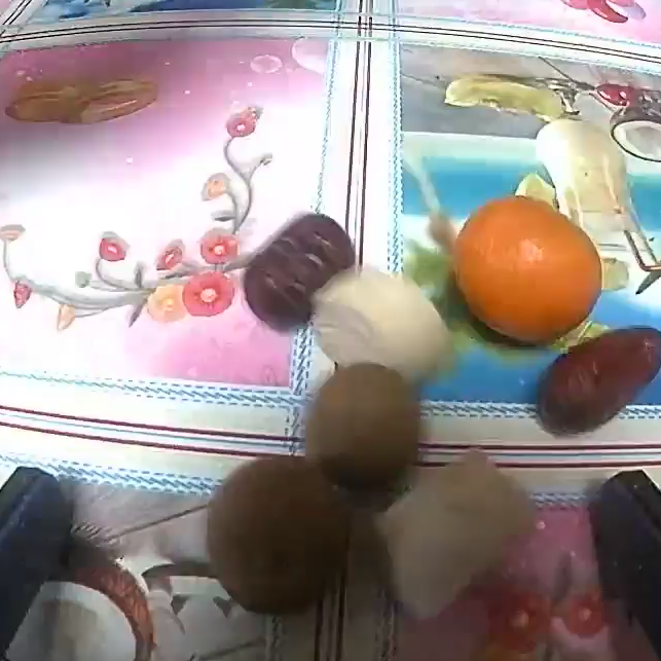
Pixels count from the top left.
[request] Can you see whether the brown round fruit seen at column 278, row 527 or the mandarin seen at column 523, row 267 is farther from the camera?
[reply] the mandarin
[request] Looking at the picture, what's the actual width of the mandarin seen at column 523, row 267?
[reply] roughly 3.1cm
